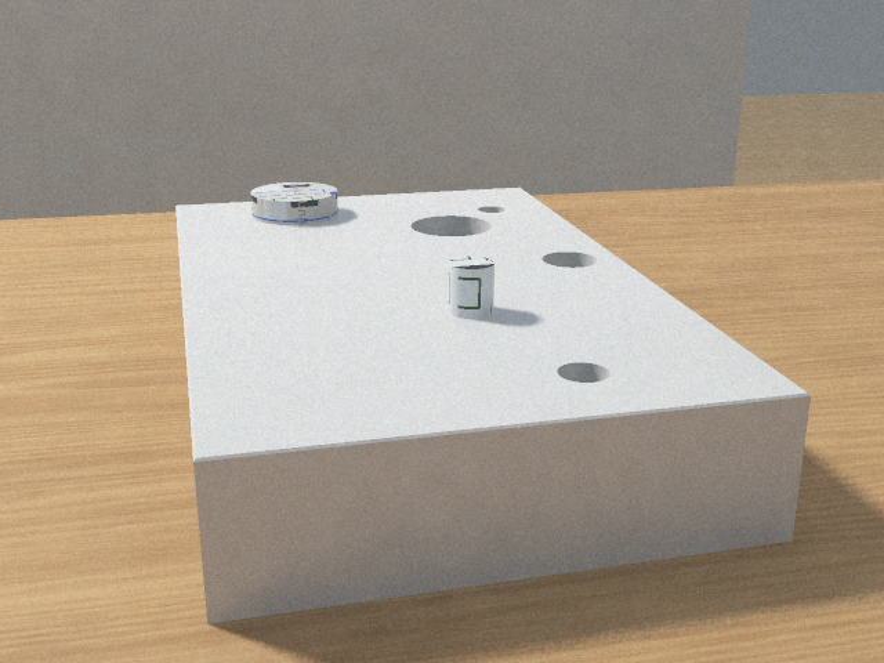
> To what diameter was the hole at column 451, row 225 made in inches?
1.0
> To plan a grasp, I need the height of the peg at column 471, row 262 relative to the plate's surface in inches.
0.5
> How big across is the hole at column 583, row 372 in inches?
0.4
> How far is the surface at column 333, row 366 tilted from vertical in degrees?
90
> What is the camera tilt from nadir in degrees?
70
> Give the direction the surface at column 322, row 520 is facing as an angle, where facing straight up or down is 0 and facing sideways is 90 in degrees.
90
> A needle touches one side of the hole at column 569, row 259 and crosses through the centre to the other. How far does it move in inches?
0.6
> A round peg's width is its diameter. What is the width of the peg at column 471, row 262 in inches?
0.4
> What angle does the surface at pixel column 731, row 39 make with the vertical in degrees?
0
